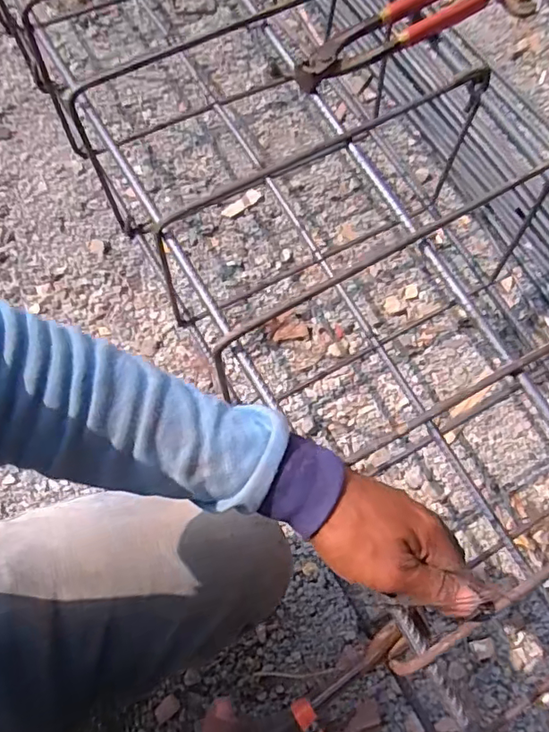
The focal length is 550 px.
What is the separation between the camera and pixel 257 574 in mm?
488

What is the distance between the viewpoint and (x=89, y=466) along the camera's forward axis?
312 millimetres

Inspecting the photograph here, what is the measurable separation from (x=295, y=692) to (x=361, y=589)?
0.153m

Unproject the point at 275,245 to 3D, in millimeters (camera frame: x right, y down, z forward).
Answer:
(3, -192, 907)

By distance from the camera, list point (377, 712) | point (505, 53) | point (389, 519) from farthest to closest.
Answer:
point (505, 53) → point (377, 712) → point (389, 519)

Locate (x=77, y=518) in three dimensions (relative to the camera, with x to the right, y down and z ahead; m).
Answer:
(-0.173, 0.136, 0.481)

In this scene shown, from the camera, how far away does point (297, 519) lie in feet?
1.058

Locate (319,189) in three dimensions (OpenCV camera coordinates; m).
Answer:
(0.077, -0.294, 0.944)

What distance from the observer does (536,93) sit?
105.2cm

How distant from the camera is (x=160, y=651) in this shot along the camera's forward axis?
44.9cm

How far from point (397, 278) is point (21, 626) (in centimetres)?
70.5

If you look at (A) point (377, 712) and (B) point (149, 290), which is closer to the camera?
(A) point (377, 712)

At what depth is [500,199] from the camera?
0.908 m

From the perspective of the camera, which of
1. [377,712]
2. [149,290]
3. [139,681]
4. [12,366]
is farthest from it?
[149,290]

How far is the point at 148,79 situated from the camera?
3.301 ft

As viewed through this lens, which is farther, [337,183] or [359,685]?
[337,183]

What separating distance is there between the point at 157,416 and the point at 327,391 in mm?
533

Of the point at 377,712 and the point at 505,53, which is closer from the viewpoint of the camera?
the point at 377,712

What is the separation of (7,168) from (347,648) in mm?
910

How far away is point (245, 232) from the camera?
2.996ft

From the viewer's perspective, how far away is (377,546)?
312 mm

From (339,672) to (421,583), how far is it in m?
0.446
